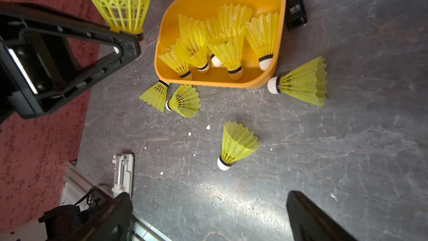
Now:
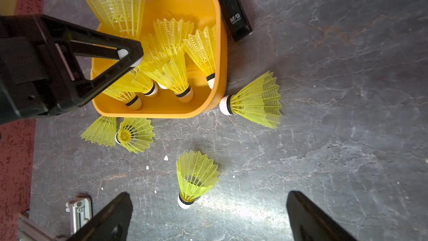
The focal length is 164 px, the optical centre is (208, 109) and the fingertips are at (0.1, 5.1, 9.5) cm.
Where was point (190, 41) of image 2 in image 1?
[252, 24]
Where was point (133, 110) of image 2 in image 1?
[188, 80]
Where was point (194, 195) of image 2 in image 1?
[236, 157]
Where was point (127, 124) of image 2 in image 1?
[178, 93]
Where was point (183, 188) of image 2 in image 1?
[226, 149]
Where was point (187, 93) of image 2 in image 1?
[238, 72]
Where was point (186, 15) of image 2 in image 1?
[247, 3]
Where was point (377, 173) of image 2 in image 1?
[415, 159]
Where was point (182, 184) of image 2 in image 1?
[224, 146]
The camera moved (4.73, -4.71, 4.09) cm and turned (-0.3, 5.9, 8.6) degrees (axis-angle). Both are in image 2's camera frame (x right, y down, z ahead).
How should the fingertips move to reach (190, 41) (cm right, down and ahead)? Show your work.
Same point in image 1: (252, 24)
Lens distortion: small
Without the rotation = (252, 24) rotated by (0.3, -5.9, -8.6) degrees = (222, 20)
Parallax in x = 222 - 190 = 32 px
Pixels from centre = 222 - 208 = 14 px
Depth = (focal length · move right - pixels from centre · move ahead) / parallax = (164 · 4.73 - 14 · 4.09) / 32 = (775.72 - 57.26) / 32 = 718.46 / 32 = 22.5 cm
Right of the camera ≈ -2.4 cm
Down from the camera ≈ -8.6 cm
From the fingertips = (right, down, depth) - fingertips = (-2.4, -8.6, 22.5) - (0.1, 5.1, 9.5) = (-2.5, -13.7, 13.0) cm
If I closed now, would that point be between the fingertips? no
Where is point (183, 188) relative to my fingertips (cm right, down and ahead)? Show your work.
Same point in image 1: (226, 149)
Lens distortion: small
Without the rotation = (226, 149) rotated by (0.3, -5.9, -8.6) degrees = (215, 146)
Parallax in y = 146 - 188 = -42 px
Pixels from centre = 146 - 109 = 37 px
Depth = (focal length · move down - pixels from centre · move ahead) / parallax = (164 · (-4.71) - 37 · 4.09) / (-42) = (-772.44 - 151.33) / (-42) = -923.77 / (-42) = 22.0 cm
Right of the camera ≈ -3.3 cm
Down from the camera ≈ 10.0 cm
From the fingertips = (right, down, depth) - fingertips = (-3.3, 10.0, 22.0) - (0.1, 5.1, 9.5) = (-3.4, 4.9, 12.5) cm
If I closed now, would that point be between the fingertips? no
